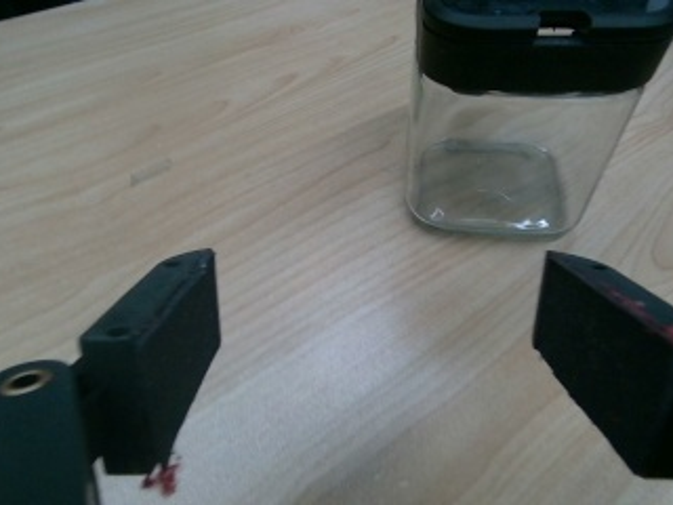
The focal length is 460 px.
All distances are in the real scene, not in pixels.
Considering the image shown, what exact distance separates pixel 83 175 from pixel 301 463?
18.2cm

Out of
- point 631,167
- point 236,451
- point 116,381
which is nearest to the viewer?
point 116,381

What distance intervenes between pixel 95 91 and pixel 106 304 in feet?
0.581

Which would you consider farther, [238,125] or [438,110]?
[238,125]

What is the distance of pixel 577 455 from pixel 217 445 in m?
0.106

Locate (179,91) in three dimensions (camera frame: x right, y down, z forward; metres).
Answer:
(-0.097, -0.100, 0.282)

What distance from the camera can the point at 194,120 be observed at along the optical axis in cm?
25.8

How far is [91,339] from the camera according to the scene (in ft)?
0.208

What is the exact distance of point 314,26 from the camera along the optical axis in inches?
13.40

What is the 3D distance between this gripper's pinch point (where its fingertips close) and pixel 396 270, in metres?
0.068

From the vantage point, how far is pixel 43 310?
174mm

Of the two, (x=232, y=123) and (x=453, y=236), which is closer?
(x=453, y=236)

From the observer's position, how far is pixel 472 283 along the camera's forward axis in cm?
17.4

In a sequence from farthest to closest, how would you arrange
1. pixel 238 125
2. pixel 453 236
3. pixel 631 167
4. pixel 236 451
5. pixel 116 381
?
pixel 238 125, pixel 631 167, pixel 453 236, pixel 236 451, pixel 116 381

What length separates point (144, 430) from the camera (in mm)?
67

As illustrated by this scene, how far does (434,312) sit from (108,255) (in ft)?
0.446

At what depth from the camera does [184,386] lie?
79mm

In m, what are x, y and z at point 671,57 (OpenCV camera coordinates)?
(0.213, -0.123, 0.288)

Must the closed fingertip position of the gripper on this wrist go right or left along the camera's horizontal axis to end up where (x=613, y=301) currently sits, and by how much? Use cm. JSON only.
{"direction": "right", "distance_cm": 3.6}

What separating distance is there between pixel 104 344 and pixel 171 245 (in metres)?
0.138

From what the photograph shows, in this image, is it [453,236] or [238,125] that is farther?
[238,125]

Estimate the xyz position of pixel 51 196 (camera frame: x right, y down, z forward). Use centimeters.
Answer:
(-13.8, -2.7, 21.9)

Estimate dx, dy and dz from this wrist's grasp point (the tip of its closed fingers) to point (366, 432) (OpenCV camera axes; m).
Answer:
(0.000, 0.047, 0.024)

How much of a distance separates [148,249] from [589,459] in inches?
6.93

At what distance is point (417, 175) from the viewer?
0.177m

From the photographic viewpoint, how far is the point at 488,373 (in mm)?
149

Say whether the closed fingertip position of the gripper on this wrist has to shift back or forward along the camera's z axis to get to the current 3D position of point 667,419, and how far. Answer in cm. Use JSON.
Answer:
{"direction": "back", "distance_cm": 4.8}
